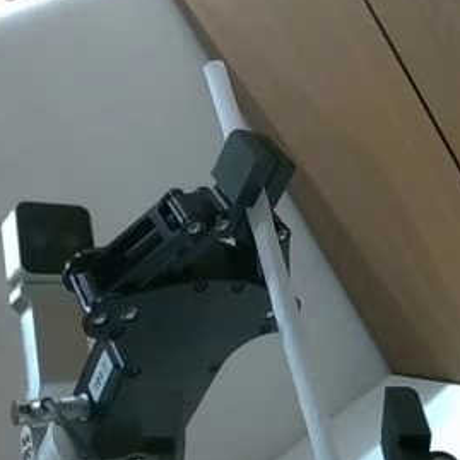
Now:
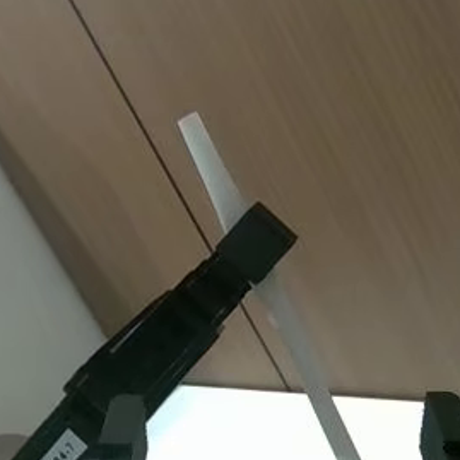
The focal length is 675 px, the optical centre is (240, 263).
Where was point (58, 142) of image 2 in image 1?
[329, 129]
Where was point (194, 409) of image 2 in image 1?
out of view
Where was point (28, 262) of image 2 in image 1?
[290, 250]
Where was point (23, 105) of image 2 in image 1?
[293, 93]
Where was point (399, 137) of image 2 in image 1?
out of view
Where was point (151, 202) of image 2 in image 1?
[430, 190]
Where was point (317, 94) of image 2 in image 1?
out of view
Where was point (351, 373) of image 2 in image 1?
out of view
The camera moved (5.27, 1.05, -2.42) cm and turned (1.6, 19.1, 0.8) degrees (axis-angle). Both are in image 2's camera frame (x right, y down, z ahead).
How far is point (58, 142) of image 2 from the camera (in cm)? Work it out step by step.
Match in image 1: (329, 129)
Lens distortion: small
With the camera's turn undone = (329, 129) rotated by (-1.6, -19.1, -0.8) degrees = (100, 147)
Shift in x = 100 − 58 = 42 px
Pixels from centre = 100 − 240 = -140 px
Depth = (focal length × move right − pixels from centre × move ahead) ÷ shift = (675 × 5.27 − (-140) × (-2.42)) ÷ 42 = (3557.25 − 338.8) ÷ 42 = 3218.45 ÷ 42 = 76.6 cm
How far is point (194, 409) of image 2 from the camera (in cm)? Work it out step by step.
Match in image 1: out of view, so can't triangulate
Estimated depth ≈ 80.0 cm
